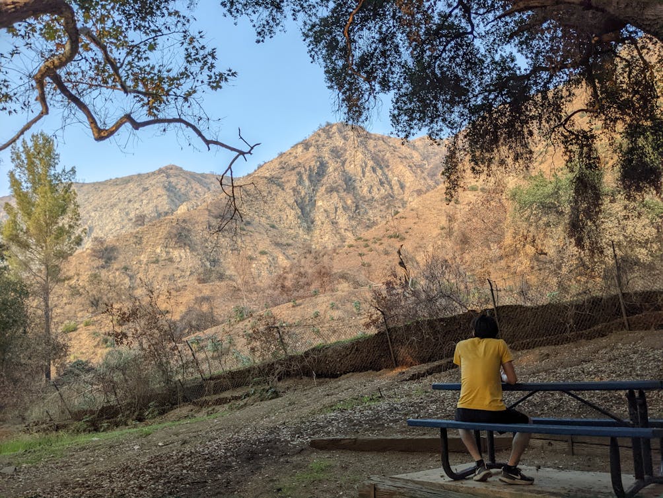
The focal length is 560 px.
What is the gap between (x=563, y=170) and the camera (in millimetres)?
27891

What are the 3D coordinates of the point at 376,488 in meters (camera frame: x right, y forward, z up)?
(0.32, 4.05, -1.72)

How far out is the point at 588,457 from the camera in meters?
5.30

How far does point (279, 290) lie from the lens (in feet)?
128

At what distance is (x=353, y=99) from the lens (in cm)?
899

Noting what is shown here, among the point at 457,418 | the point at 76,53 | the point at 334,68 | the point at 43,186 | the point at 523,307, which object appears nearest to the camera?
the point at 457,418

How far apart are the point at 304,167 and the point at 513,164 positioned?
62.5 meters

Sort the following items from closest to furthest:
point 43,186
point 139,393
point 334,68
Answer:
point 334,68 < point 139,393 < point 43,186

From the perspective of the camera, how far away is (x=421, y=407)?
8.23 metres

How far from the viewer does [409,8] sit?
25.8 ft

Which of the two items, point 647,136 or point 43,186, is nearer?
point 647,136

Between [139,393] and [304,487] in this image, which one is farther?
[139,393]

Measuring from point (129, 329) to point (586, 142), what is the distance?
14315 mm

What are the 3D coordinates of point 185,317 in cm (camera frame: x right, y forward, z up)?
(-1016, 3922, -475)

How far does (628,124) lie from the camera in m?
10.1

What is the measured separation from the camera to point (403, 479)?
4.10 metres

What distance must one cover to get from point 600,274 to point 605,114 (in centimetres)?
597

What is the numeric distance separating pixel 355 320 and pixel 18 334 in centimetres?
1424

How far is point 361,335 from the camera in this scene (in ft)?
49.1

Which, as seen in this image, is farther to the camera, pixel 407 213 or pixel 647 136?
pixel 407 213

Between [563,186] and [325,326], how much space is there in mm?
12976

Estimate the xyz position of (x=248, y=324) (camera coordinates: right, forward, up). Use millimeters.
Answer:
(-4075, 27641, -3702)

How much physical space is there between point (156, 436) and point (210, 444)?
2693 mm
